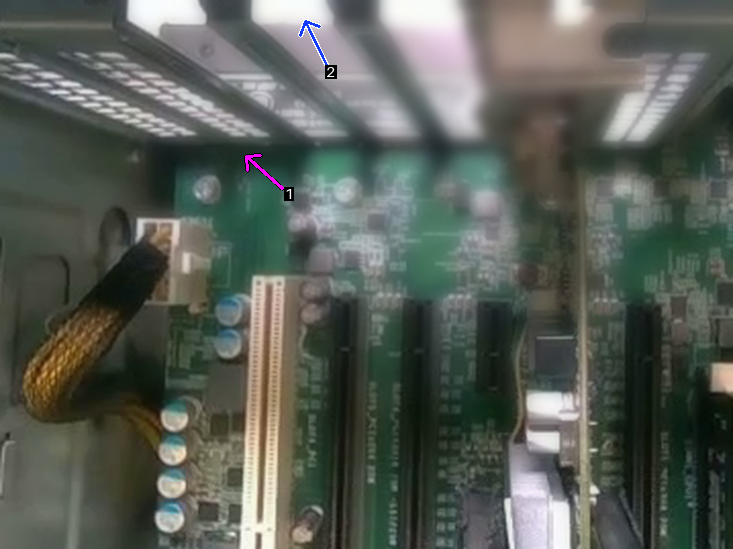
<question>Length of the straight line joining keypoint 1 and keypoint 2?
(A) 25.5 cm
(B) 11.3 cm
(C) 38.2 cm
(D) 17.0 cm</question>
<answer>B</answer>
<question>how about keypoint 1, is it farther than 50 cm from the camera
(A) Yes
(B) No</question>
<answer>B</answer>
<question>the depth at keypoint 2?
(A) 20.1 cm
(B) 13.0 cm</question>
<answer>B</answer>
